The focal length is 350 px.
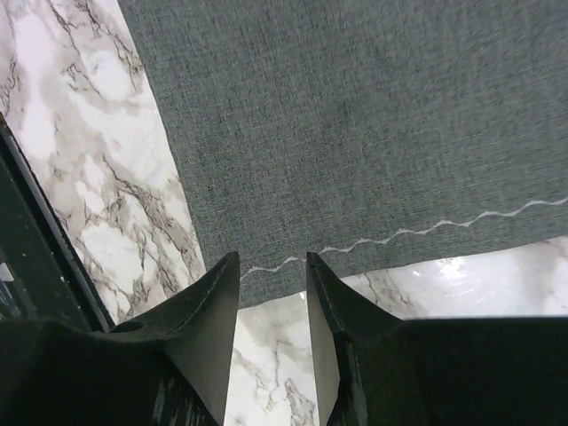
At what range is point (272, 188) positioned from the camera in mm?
214

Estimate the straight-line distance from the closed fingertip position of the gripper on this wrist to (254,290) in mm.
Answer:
96

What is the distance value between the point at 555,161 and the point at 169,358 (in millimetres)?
214

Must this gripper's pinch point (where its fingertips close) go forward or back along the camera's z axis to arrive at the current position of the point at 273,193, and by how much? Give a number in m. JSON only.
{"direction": "forward", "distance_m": 0.066}

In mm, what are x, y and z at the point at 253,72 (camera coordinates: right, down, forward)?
(-19, -82, 200)

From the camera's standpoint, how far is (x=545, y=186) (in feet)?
0.620

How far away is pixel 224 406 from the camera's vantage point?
0.359 ft

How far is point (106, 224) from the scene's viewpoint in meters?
0.252

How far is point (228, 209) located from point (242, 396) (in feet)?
0.479

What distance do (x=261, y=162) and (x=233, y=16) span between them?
3.30 inches

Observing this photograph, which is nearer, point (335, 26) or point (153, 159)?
point (335, 26)

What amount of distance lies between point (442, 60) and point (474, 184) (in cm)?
7.0

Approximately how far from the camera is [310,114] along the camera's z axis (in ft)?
0.661

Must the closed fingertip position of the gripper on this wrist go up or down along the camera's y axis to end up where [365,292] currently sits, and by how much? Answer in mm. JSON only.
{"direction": "down", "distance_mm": 30}

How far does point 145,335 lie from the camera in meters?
0.066

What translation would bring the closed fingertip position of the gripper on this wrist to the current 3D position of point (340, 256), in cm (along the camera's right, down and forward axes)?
(4.0, 0.6, 7.2)

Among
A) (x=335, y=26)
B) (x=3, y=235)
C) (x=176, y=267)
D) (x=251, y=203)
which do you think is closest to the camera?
(x=335, y=26)

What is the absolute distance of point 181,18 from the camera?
0.672 feet

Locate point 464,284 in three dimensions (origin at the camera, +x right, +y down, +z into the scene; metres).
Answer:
(0.108, 0.042, 0.210)

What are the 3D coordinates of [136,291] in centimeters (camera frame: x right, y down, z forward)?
(-11.3, 5.8, 26.0)

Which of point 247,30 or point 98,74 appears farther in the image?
point 98,74

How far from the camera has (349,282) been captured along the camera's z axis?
0.225 meters

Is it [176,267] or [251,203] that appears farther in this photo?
[176,267]

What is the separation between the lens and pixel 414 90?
0.627ft

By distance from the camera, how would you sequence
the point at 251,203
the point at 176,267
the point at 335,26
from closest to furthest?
the point at 335,26 < the point at 251,203 < the point at 176,267

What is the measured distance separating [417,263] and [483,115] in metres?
0.091

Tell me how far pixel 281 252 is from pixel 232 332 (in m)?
0.109
